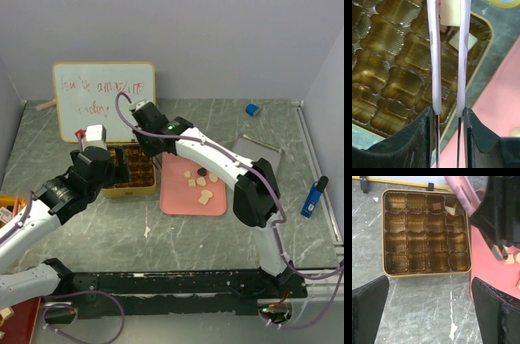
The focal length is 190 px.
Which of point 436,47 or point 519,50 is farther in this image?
point 519,50

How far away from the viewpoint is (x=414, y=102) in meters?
0.27

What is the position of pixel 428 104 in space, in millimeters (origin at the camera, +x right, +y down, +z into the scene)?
(-10, 29, 268)

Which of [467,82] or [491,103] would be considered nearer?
[467,82]

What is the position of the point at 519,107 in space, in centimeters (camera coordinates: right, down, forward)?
(12.4, 3.5, 26.9)

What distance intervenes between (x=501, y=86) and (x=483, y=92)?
28 millimetres

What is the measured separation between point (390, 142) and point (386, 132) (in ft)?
0.57

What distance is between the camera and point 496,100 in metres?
0.27

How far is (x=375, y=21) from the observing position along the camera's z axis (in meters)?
0.24

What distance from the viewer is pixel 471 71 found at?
22.0cm

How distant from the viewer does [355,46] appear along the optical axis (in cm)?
22.7

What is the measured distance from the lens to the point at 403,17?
247 mm

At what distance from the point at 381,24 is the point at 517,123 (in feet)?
0.77

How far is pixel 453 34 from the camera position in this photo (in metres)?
0.23

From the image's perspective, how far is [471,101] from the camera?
0.28 m

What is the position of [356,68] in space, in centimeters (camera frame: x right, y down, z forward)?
(-9.9, -2.0, 25.0)

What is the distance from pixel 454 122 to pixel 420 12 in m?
0.16

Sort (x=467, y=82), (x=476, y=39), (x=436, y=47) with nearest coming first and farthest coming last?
1. (x=436, y=47)
2. (x=467, y=82)
3. (x=476, y=39)

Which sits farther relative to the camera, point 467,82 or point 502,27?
point 502,27

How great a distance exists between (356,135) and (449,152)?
5.78 inches

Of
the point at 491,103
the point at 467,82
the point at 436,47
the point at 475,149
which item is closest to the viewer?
the point at 475,149

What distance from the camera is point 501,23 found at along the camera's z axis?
256 mm

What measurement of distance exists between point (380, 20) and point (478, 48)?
0.413 ft
